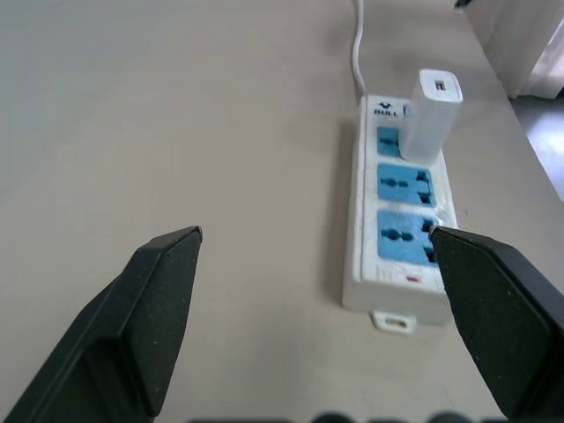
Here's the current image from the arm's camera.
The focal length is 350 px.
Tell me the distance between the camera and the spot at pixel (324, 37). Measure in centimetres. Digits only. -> 40.7
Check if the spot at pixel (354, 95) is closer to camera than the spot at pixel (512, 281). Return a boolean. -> False
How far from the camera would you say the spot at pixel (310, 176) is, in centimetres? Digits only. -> 25.4
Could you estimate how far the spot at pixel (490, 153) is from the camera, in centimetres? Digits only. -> 27.9
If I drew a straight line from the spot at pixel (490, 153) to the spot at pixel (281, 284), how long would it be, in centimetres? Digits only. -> 20.8
